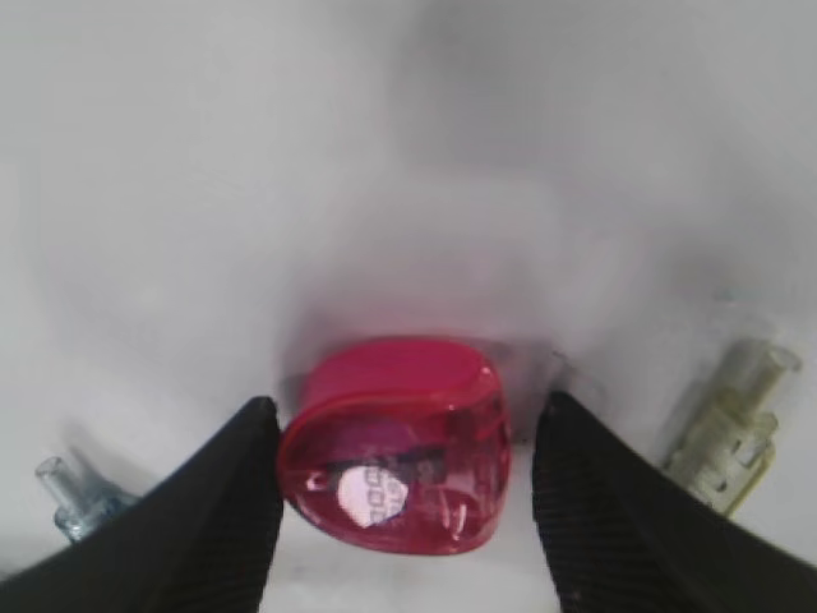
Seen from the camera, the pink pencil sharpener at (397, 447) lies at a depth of 0.107 metres.
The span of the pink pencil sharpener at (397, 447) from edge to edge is 0.040 metres.
